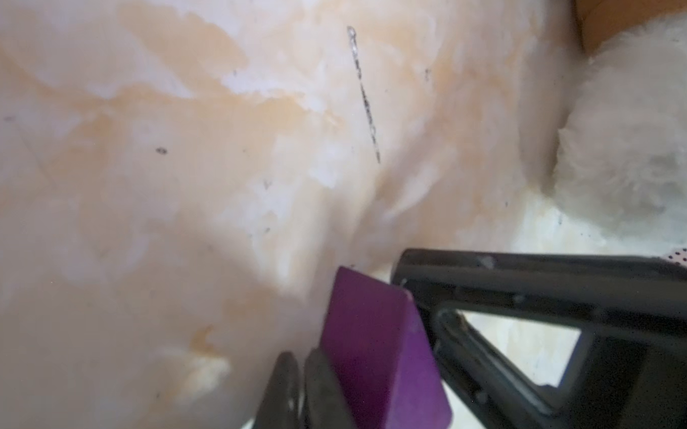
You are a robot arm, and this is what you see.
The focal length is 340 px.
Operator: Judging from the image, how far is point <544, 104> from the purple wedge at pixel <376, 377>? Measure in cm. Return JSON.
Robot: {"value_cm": 17.0}
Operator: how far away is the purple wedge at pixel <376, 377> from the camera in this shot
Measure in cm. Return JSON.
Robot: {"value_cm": 9.2}
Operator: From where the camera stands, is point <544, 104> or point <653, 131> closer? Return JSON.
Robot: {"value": "point <653, 131>"}
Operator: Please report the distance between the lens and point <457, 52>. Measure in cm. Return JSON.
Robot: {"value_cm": 14.1}
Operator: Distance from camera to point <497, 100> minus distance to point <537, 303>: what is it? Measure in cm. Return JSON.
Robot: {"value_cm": 6.8}
